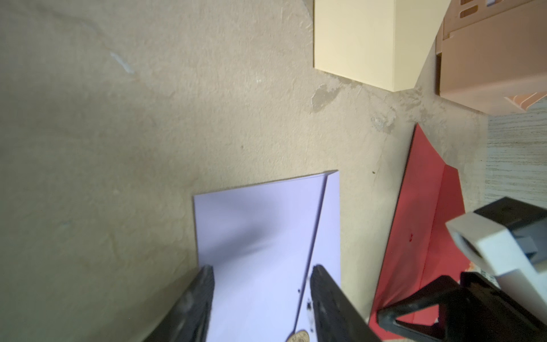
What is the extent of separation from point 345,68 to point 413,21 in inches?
3.91

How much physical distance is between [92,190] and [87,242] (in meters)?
0.019

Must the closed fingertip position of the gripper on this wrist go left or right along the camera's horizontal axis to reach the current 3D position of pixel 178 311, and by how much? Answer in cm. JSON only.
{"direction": "left", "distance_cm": 2.9}

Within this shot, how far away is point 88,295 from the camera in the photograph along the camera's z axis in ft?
0.242

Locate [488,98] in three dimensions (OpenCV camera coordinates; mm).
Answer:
(304, -85, 259)

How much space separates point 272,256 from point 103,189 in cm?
9.3

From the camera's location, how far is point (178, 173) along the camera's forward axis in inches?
3.49

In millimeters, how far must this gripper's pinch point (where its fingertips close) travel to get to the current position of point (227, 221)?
31

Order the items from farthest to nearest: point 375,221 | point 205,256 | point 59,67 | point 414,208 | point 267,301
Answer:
1. point 414,208
2. point 375,221
3. point 267,301
4. point 205,256
5. point 59,67

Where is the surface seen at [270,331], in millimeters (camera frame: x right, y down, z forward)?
(4, 99, 122)

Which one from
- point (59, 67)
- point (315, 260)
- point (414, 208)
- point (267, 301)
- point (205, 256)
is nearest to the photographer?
point (59, 67)

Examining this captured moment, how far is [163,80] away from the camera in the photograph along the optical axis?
0.274 feet

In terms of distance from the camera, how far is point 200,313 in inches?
2.58

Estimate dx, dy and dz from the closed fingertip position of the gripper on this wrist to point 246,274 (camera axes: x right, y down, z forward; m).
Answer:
(-0.010, 0.008, 0.015)

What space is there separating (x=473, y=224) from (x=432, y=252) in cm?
14.9

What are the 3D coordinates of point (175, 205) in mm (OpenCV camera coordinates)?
(-41, 17, 89)

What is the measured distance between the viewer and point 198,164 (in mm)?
93

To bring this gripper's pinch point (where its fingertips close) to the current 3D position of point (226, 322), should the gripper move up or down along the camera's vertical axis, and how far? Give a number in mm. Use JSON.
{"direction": "down", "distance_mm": 30}

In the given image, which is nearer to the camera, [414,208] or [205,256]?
[205,256]

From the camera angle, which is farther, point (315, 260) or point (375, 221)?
point (375, 221)

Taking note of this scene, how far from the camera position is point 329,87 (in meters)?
0.140

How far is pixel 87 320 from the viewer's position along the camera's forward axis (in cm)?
7.4

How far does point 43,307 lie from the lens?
67mm

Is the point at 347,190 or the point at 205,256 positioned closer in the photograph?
the point at 205,256

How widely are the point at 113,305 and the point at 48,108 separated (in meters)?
0.074

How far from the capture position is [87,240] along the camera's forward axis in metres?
0.073

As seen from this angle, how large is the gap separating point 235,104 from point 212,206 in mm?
51
